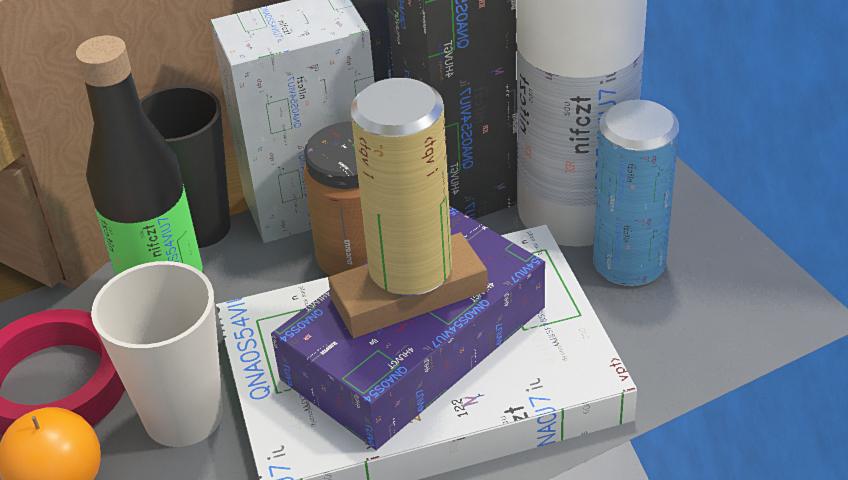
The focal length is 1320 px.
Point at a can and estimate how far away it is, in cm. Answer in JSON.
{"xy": [634, 191], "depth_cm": 89.1}
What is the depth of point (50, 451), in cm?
80.4
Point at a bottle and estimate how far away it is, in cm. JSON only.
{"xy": [132, 167], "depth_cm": 84.0}
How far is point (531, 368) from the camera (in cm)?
86.2
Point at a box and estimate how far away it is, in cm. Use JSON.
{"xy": [391, 308], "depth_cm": 82.4}
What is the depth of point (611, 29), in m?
0.863
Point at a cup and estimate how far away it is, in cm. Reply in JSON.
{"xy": [195, 154], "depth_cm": 94.4}
